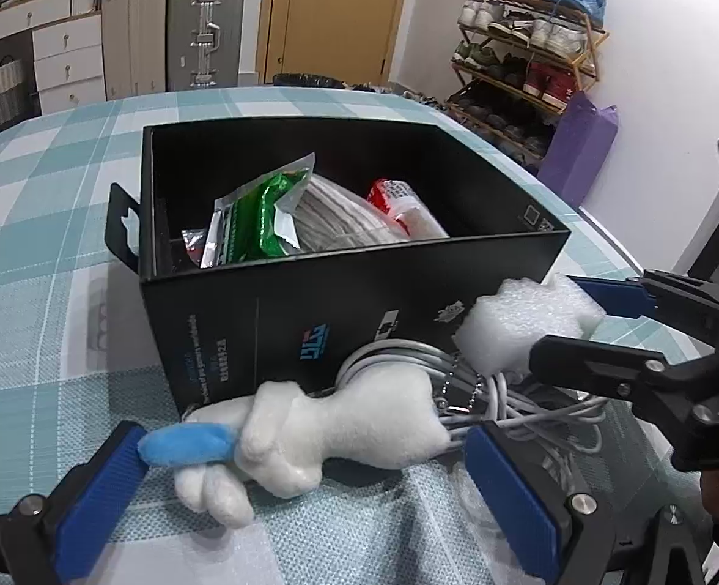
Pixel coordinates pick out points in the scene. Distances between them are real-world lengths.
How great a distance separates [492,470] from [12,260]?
270mm

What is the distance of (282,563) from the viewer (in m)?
0.10

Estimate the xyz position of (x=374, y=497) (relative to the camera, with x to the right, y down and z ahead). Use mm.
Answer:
(7, 75, 124)

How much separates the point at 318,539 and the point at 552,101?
5.073 feet

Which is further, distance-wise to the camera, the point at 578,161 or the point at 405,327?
the point at 578,161

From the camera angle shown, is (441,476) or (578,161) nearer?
(441,476)

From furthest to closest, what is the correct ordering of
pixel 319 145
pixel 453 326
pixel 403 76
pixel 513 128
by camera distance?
1. pixel 403 76
2. pixel 513 128
3. pixel 319 145
4. pixel 453 326

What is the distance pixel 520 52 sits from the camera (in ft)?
4.41

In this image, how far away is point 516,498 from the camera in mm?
79

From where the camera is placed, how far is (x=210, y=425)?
100mm

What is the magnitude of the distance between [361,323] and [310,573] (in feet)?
0.29

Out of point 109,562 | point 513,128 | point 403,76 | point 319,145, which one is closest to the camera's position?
point 109,562

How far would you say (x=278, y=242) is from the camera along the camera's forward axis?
150mm

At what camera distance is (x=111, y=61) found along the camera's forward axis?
1.18 meters

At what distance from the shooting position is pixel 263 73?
1999 mm

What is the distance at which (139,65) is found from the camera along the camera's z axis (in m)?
1.26

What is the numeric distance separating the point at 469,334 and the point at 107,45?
6.103 feet

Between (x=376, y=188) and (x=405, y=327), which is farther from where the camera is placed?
(x=376, y=188)

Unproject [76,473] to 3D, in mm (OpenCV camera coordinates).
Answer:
(-67, 44, 64)

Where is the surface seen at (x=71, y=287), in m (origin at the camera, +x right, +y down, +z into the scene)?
(-0.152, -0.005, 0.157)

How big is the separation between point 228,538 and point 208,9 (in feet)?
6.04

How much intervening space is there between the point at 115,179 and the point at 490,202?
0.879ft

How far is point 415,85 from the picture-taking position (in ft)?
7.29
